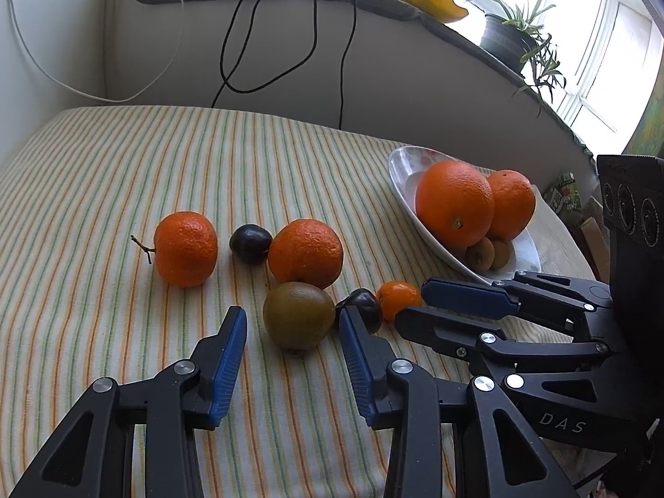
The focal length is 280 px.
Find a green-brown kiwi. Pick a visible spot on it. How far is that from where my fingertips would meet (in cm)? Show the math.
Where the fingertips would meet: pixel (292, 314), depth ≈ 13.1 cm
Green-brown kiwi: pixel (298, 315), depth ≈ 11.7 cm
Ahead = object depth − fingertip depth = 11.7 − 13.1 = -1.4 cm
Right of the fingertips ≈ 0.3 cm
Down from the fingertips ≈ -0.3 cm
Total distance = √(ahead² + right² + down²) = √((-1.4)² + 0.3² + (-0.3)²) = 1.5 cm
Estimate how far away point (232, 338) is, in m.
0.10
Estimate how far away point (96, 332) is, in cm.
10.5
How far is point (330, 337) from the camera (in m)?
0.14
